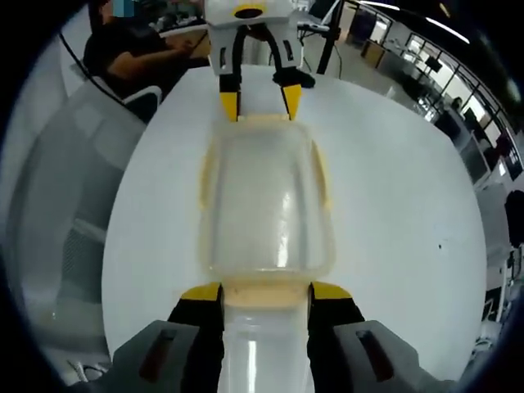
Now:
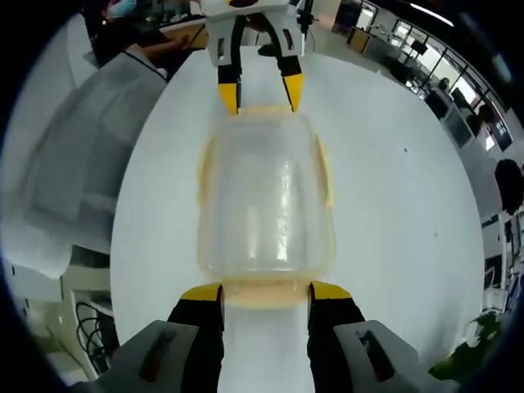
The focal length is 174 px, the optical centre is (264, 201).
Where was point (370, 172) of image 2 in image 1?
[397, 301]
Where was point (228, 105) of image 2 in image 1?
moved
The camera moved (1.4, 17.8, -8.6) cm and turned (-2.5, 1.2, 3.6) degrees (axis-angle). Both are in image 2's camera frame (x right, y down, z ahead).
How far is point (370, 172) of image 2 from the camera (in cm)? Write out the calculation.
In image 1: (397, 301)
Lens distortion: too large to triangulate
Depth ≈ 26.1 cm
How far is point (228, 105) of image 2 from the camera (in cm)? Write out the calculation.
In image 1: it moved, so can't triangulate
Depth ≈ 17.6 cm
